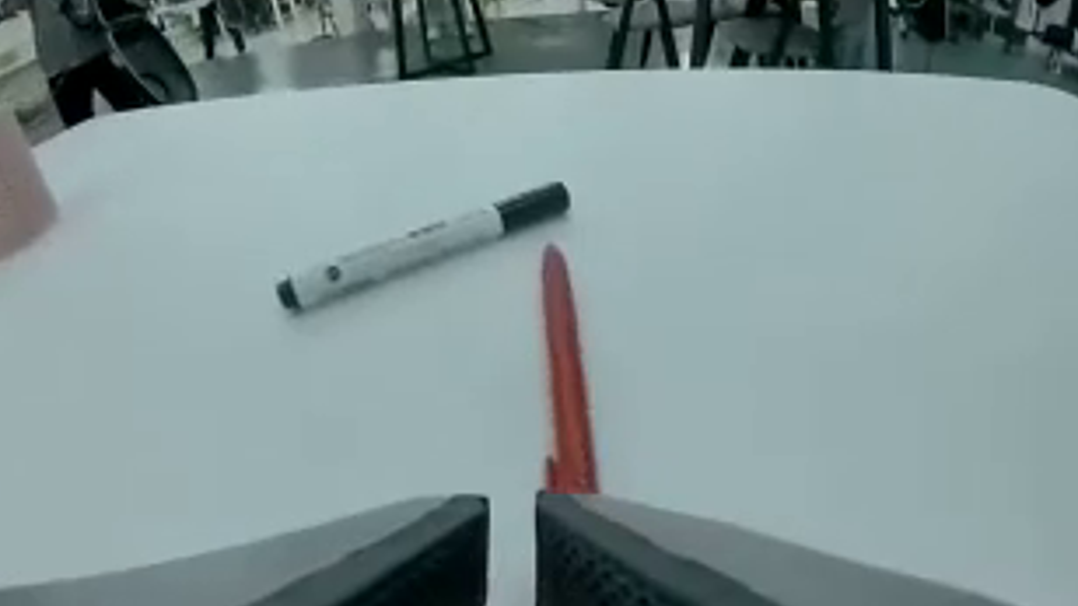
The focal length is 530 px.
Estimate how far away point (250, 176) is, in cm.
36.6
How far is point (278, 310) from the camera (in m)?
0.23
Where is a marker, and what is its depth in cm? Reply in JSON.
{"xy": [425, 246], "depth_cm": 23.9}
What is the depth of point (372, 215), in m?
0.29
